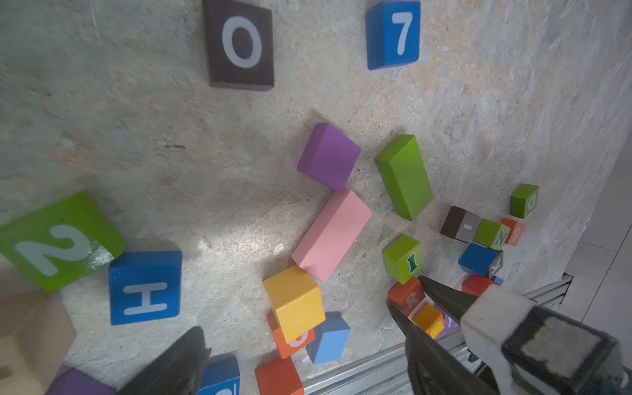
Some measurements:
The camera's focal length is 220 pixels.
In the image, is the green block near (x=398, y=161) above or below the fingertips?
above
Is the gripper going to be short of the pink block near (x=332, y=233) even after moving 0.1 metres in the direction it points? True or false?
false
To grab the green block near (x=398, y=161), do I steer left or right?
right
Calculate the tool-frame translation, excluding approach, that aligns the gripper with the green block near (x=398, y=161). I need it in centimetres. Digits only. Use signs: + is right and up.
[6.4, 4.5]
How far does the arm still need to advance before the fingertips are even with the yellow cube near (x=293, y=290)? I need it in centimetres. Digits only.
3.8
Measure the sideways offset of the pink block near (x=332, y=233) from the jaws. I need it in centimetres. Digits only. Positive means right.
1.7
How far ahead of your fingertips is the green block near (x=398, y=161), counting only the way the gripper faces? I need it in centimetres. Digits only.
9.1
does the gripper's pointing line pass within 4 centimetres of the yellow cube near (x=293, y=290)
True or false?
true
